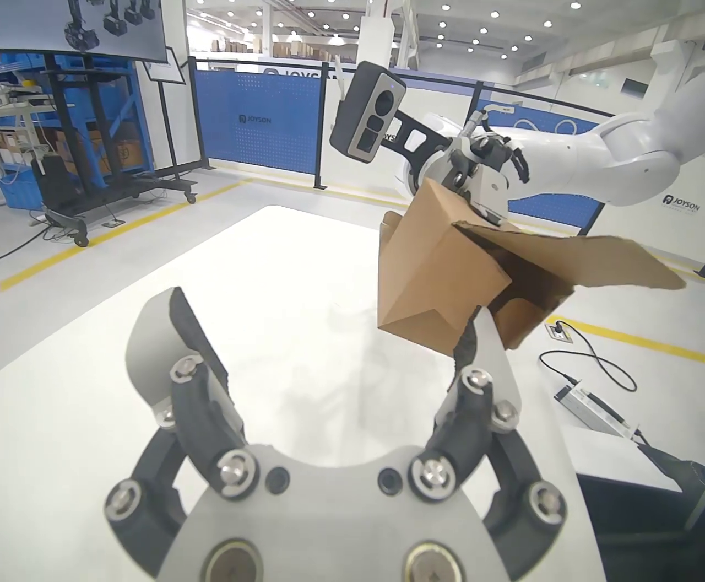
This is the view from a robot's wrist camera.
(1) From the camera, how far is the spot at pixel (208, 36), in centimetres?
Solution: 348.7 cm
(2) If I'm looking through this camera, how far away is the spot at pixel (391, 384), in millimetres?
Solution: 307 mm
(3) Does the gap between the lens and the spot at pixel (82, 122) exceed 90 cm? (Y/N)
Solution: Y
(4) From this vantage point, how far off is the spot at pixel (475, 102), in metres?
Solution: 2.225 m
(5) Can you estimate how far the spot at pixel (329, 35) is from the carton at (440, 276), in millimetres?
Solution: 6159 mm
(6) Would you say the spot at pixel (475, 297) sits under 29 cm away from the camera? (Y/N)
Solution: Y
